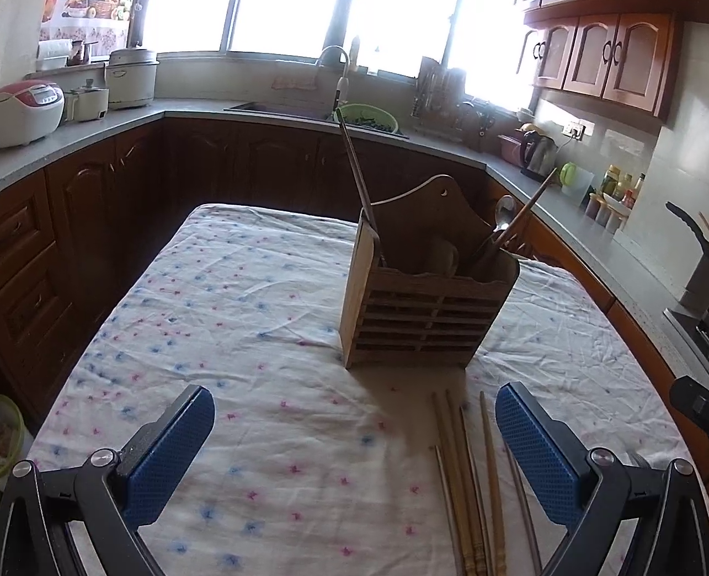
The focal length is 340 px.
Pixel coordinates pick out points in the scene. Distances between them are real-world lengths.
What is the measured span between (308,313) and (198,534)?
10.28 inches

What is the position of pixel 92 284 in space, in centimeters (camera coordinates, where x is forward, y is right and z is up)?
(95.7, -93.8, 1.3)

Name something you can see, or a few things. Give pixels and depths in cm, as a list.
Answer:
- long dark stick (360,185): 28.2 cm
- metal spoon (505,211): 31.8 cm
- wooden handle (535,197): 30.2 cm
- wooden utensil holder (419,302): 29.2 cm

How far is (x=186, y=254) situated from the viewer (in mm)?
425

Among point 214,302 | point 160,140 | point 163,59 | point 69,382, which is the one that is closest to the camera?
point 69,382

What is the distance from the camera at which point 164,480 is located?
0.226 feet

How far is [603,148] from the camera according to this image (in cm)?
117.8

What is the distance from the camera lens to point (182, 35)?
4.922 ft

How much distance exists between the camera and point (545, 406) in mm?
329

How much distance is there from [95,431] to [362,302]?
25.4cm

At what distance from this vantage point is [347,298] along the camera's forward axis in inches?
13.42

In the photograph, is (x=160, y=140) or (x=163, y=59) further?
(x=163, y=59)

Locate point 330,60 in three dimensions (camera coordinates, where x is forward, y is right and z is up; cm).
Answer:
(151.9, -12.4, 120.5)

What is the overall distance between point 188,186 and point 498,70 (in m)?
1.88

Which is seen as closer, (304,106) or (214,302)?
(214,302)

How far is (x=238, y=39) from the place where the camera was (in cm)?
157.7

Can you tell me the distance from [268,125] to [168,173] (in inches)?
20.71

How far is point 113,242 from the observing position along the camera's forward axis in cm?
106.0
